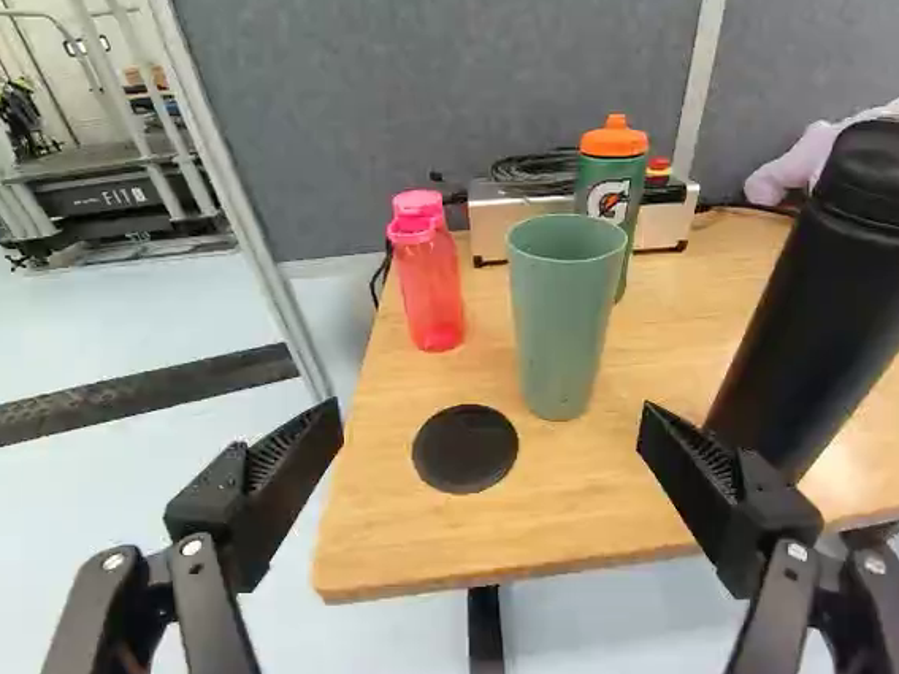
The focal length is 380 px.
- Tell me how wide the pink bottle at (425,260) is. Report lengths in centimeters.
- roughly 6.3 cm
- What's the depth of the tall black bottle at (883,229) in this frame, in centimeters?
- About 16.6 cm.
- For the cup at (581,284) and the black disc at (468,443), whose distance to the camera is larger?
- That's the black disc.
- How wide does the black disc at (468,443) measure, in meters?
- Just about 0.091 m.
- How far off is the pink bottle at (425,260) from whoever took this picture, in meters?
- About 0.379 m.
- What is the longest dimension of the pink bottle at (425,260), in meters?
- Around 0.177 m long.
